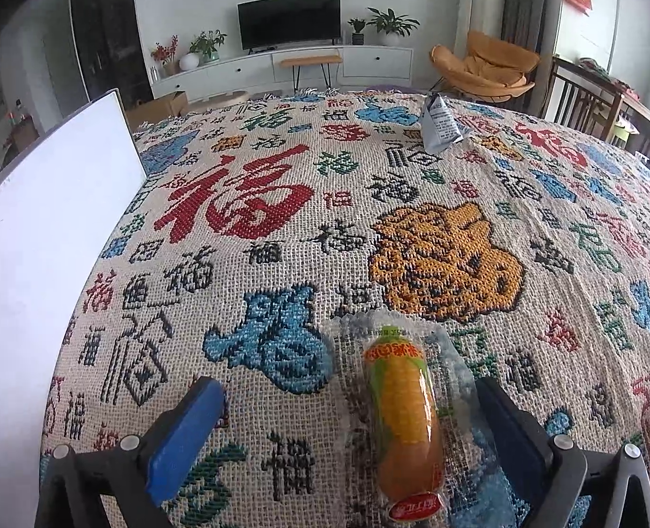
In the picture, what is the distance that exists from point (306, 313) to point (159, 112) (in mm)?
2725

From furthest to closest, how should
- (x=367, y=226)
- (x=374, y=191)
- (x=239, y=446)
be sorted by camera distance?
(x=374, y=191)
(x=367, y=226)
(x=239, y=446)

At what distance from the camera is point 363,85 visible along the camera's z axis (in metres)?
2.252

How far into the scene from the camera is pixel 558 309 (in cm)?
12.5

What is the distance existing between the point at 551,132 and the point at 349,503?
537 mm

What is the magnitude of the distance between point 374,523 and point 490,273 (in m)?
0.136

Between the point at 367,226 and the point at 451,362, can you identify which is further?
the point at 367,226

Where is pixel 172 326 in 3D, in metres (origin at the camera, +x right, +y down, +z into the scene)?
(-0.080, 0.030, 0.134)

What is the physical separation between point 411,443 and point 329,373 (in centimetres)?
4.7

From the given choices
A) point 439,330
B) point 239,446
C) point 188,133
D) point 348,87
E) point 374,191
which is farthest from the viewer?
point 348,87

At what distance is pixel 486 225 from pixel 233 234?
16.4cm

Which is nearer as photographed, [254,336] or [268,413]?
[268,413]

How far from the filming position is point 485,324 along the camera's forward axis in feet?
0.406

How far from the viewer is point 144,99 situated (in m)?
2.171

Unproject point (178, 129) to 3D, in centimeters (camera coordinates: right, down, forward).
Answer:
(-20.8, -19.5, 34.5)

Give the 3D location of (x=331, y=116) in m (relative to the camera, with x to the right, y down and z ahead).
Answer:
(0.005, -0.172, 0.308)

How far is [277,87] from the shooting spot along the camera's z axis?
225.0 centimetres

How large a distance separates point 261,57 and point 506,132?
99.37 inches

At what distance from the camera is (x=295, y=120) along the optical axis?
30.5 cm

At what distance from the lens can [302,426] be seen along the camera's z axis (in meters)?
0.099

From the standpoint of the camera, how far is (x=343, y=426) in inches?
3.87

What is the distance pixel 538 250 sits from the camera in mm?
156

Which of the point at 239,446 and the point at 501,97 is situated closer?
the point at 239,446
